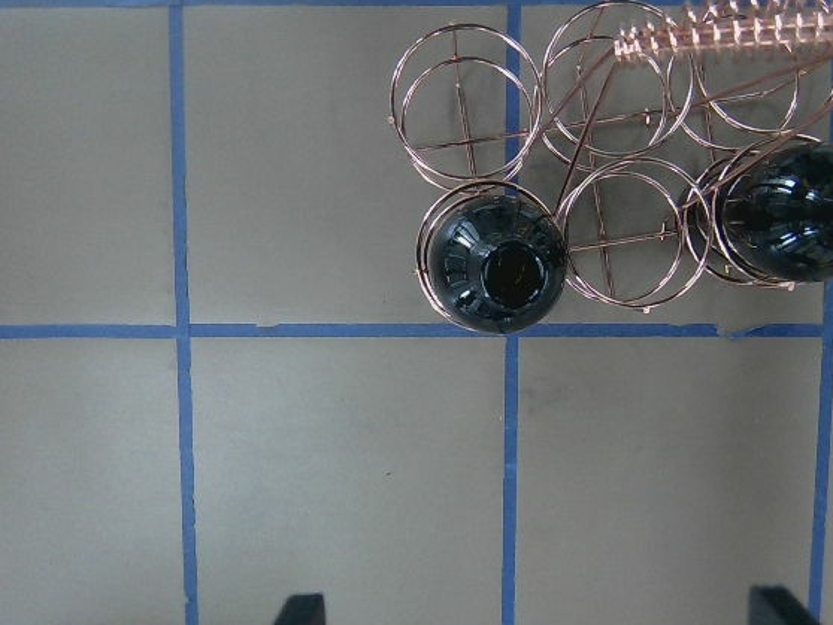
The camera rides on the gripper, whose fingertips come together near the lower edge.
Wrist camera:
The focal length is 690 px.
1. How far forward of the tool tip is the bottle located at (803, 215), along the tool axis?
Estimated 18.5 centimeters.
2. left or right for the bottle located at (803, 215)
I'm going with right.
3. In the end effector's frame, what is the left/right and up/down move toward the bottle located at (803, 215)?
Go 14.4 centimeters to the right and 10.8 centimeters up.
